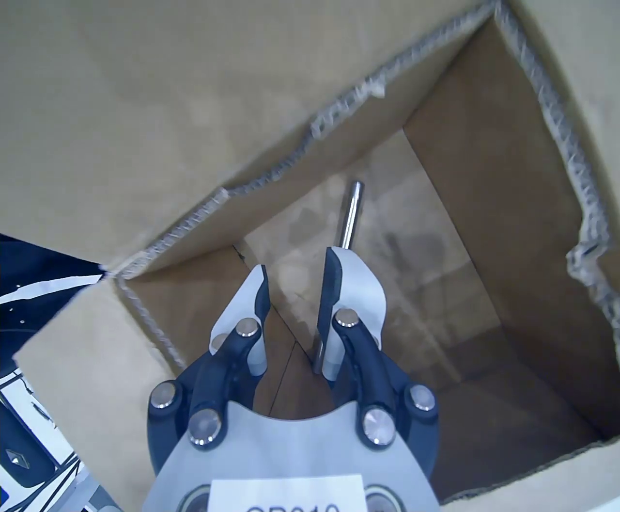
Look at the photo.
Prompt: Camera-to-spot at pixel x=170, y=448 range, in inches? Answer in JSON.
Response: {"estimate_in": 2.4}

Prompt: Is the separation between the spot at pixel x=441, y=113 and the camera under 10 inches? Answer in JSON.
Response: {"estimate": true}

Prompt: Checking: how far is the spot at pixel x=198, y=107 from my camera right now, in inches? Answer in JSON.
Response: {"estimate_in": 3.0}

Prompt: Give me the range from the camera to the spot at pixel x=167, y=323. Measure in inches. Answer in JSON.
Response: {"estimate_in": 6.0}

